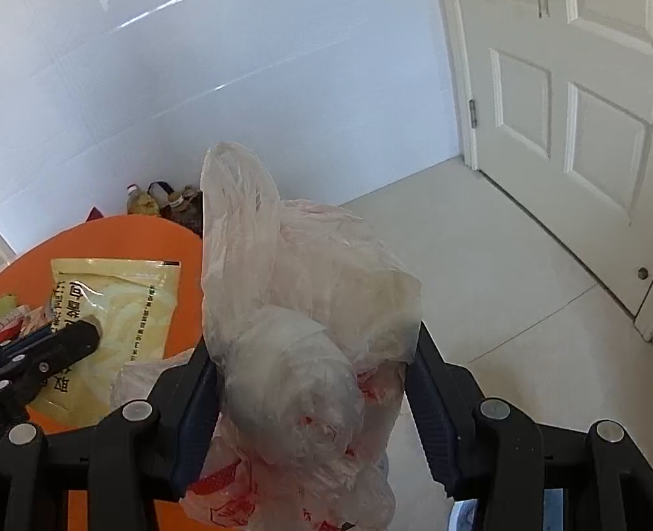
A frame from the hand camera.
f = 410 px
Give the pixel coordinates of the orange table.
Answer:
column 162, row 242
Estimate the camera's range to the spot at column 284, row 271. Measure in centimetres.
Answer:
10.7
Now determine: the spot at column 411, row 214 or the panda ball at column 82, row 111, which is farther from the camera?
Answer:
no panda ball in view
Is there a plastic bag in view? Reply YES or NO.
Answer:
YES
